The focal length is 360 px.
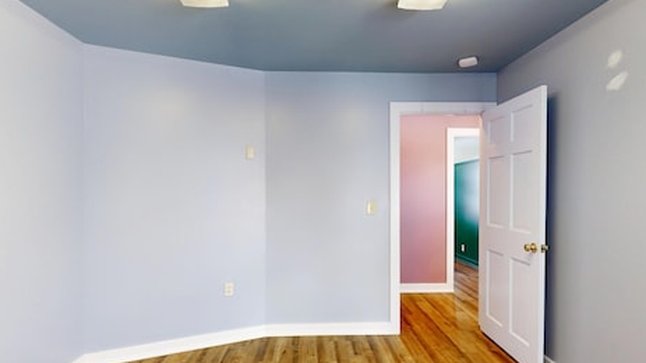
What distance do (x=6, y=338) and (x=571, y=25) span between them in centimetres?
377

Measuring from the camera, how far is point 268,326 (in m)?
3.13

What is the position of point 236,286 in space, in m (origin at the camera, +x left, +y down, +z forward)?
(0.74, 0.90, 3.03)

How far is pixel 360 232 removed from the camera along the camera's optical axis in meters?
3.24

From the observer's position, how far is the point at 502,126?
2.87 m

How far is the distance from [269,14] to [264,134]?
3.92ft

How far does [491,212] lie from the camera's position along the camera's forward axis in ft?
9.87

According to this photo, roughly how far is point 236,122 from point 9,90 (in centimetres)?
148

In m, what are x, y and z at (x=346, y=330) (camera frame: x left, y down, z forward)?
(-0.21, 1.32, 3.17)

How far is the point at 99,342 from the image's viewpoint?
8.46 feet

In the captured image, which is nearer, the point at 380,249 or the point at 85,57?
the point at 85,57

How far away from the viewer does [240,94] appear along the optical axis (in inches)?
122

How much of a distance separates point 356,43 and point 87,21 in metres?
1.74

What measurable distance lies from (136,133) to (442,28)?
2.29m

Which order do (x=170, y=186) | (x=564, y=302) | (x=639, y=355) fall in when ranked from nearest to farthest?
(x=639, y=355) < (x=564, y=302) < (x=170, y=186)

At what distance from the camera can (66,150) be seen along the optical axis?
2419 mm

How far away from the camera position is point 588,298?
219 cm

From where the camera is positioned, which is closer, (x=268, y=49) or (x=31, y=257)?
(x=31, y=257)

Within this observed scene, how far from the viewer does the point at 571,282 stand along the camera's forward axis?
2.33 m

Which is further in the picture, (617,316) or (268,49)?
(268,49)

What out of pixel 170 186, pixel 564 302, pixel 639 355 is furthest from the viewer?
pixel 170 186

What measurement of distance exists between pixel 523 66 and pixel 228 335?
3.22 m

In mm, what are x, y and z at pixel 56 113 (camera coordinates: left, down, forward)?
(1726, -435, 2335)
